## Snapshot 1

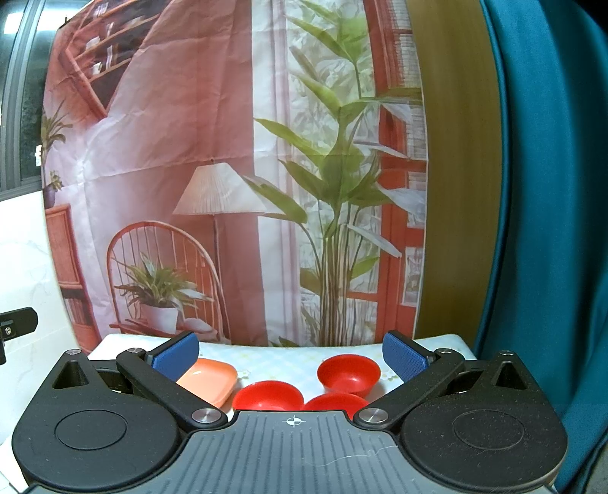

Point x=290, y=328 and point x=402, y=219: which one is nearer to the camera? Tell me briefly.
The closer one is point x=402, y=219.
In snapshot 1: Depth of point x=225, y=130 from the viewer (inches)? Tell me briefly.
Maybe 23.9 inches.
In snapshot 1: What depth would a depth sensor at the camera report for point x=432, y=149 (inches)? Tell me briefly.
21.8 inches or so.
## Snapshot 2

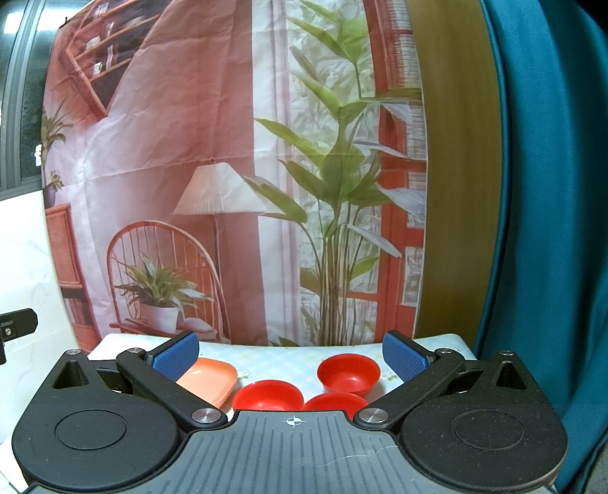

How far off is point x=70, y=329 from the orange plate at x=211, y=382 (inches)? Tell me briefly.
34.6 inches
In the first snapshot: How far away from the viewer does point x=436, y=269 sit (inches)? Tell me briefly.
Close to 25.3 inches.
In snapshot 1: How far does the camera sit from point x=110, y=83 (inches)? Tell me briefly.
23.3 inches from the camera.
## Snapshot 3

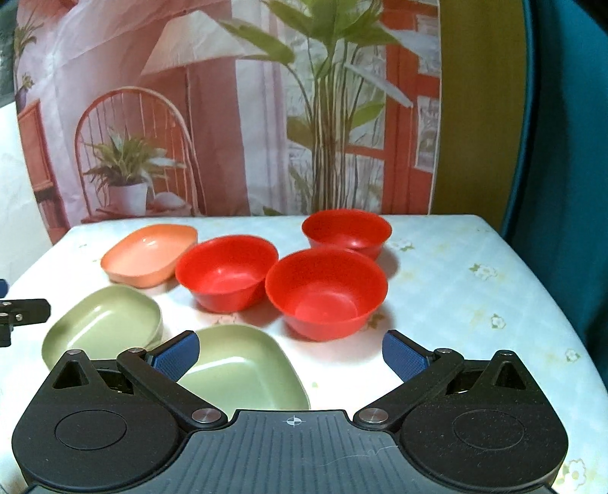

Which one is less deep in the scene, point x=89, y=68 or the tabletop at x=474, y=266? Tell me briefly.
The tabletop at x=474, y=266 is closest.
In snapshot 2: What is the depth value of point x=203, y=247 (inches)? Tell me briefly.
Depth: 27.8 inches.
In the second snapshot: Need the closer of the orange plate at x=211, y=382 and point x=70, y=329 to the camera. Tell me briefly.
The orange plate at x=211, y=382, it seems.
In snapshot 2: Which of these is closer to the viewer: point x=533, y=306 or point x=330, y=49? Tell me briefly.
Point x=533, y=306 sits closer.
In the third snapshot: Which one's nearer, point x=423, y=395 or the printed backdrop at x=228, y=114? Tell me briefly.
That would be point x=423, y=395.
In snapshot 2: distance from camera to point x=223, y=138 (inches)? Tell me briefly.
Somewhere near 24.2 inches.
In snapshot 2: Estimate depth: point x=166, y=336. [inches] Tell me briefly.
Around 31.9 inches.
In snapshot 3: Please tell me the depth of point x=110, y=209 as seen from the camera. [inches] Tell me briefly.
27.0 inches.
